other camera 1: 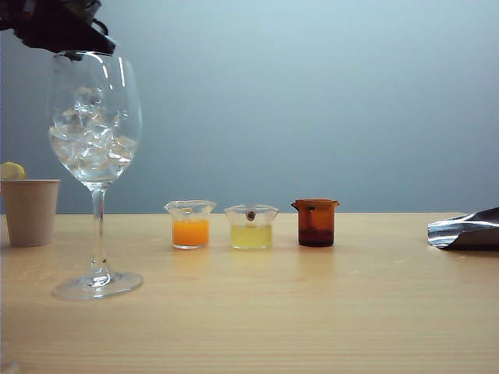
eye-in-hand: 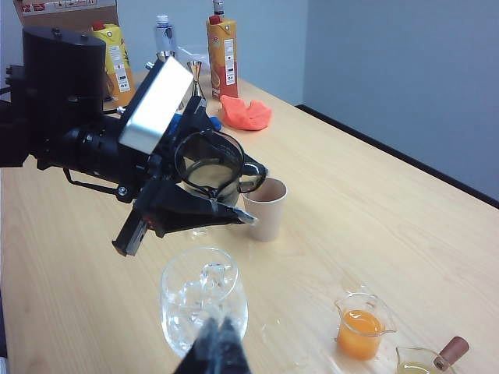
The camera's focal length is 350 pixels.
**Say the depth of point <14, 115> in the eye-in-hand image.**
Its depth is about 280 millimetres.

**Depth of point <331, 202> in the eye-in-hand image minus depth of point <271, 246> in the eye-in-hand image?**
Approximately 92 millimetres.

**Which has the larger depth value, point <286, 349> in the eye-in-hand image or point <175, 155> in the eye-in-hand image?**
Point <286, 349> in the eye-in-hand image is further away.

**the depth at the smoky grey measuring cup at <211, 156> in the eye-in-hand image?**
Around 308 millimetres.

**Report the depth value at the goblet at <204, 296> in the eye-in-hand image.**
314 millimetres, roughly.

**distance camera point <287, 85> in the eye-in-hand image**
About 2708 millimetres.

